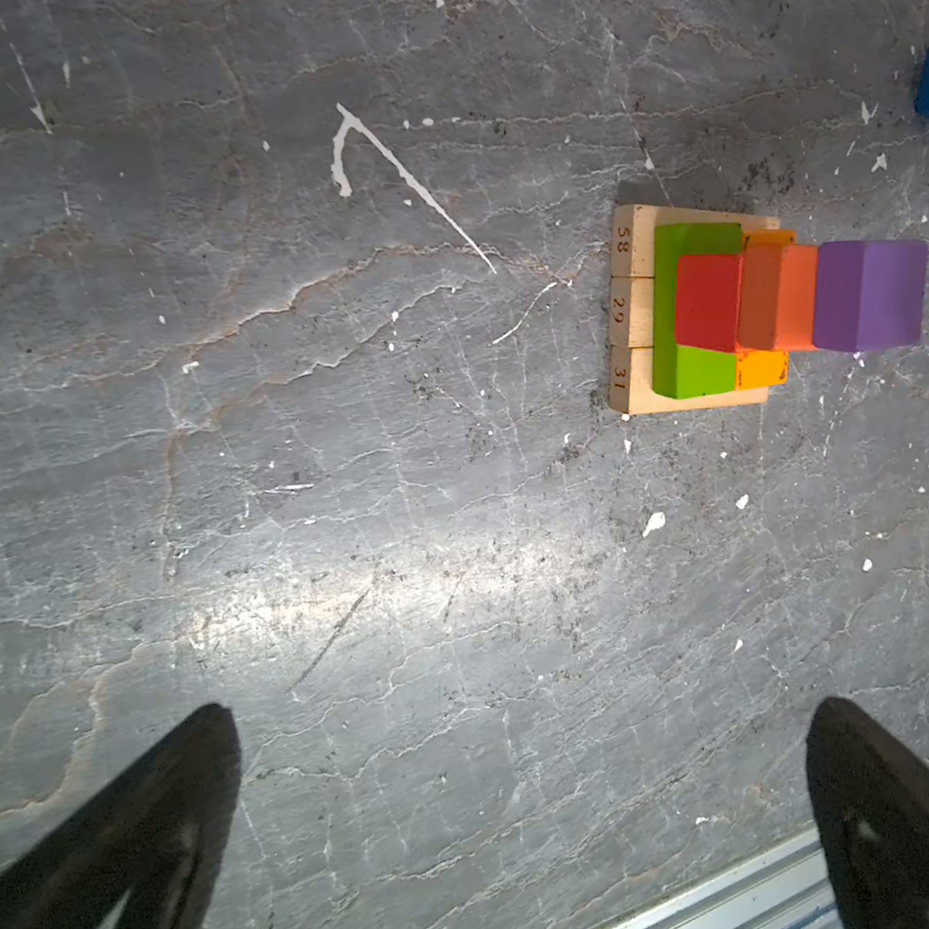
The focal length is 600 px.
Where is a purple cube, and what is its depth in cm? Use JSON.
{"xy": [869, 295], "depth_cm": 17.0}
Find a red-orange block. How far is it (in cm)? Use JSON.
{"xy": [780, 268], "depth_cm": 17.5}
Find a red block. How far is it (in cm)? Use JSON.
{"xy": [708, 276], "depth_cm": 19.9}
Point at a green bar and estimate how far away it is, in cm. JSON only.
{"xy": [690, 372], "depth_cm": 22.5}
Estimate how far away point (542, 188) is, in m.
0.218
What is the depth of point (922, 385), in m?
0.337
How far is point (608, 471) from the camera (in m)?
0.252
